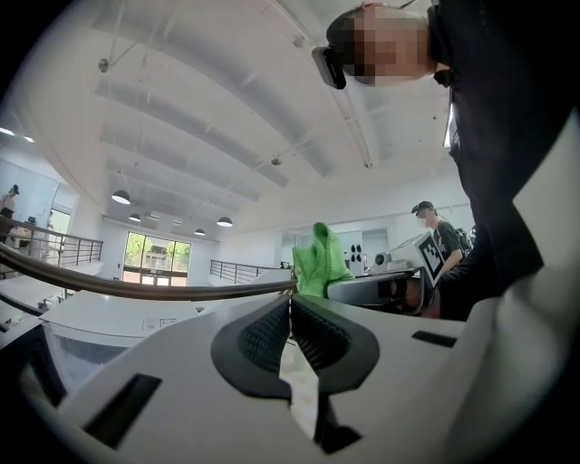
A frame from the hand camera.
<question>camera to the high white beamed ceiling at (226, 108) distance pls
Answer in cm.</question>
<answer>186.1 centimetres.</answer>
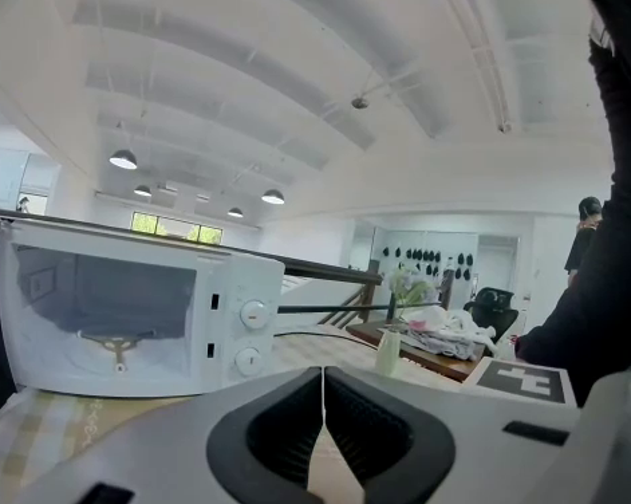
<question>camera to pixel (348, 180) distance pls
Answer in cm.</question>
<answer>418.9 centimetres.</answer>
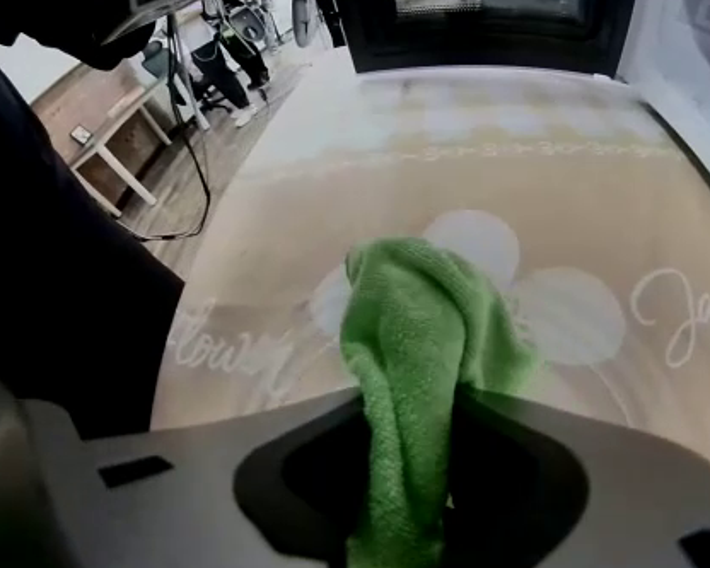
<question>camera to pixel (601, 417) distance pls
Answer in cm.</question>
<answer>8.1 centimetres.</answer>
